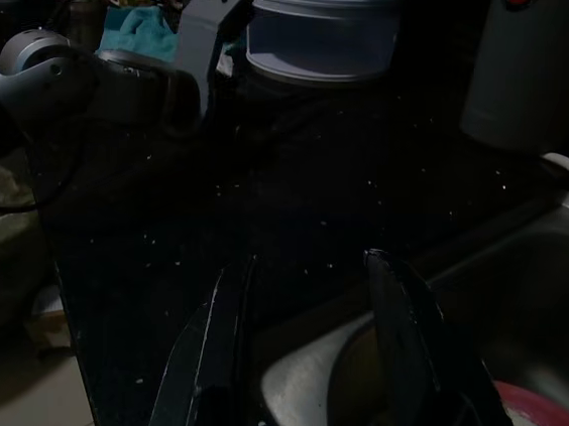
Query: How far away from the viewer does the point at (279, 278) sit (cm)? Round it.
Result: Roughly 26 cm
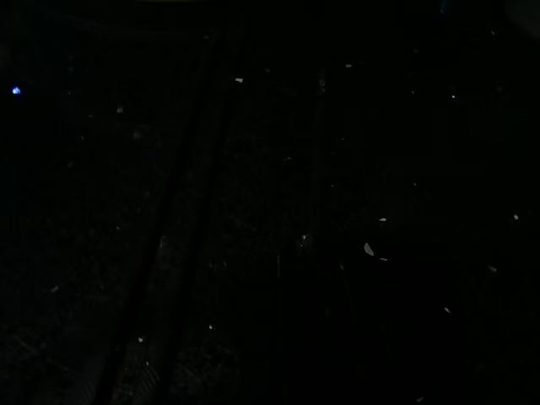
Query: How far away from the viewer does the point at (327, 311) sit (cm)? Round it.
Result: Roughly 8 cm
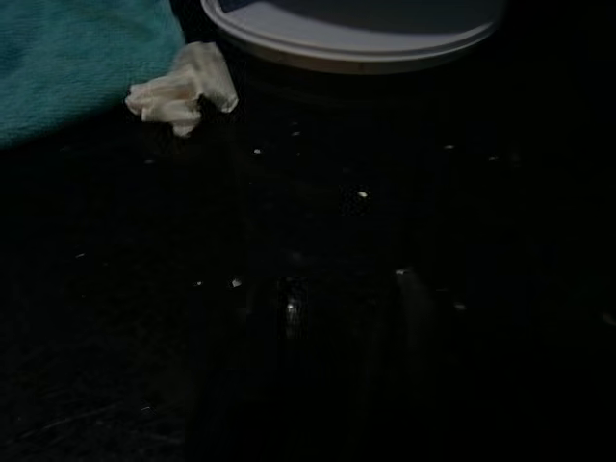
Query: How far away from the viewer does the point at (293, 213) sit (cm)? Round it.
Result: Roughly 16 cm
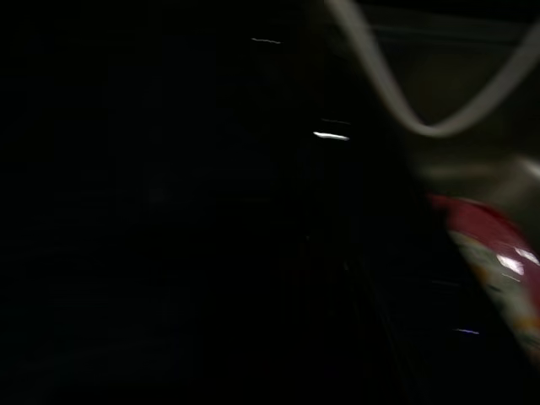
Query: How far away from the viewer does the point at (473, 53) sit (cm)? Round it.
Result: Roughly 33 cm
